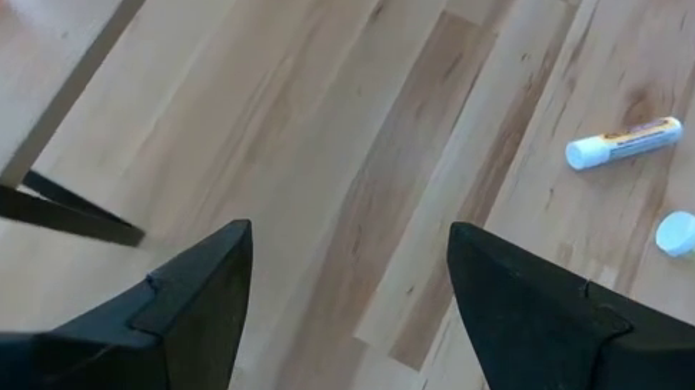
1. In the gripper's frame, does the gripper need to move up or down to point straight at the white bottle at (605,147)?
Down.
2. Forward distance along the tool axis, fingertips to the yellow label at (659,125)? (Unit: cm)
19.1 cm.
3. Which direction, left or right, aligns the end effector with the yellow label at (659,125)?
Right.
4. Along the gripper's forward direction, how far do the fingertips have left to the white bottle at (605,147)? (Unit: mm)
181 mm.
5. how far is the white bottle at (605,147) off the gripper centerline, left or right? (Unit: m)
Right by 0.171 m.
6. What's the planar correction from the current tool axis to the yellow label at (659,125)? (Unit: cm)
Right by 21.0 cm, down by 2.2 cm.
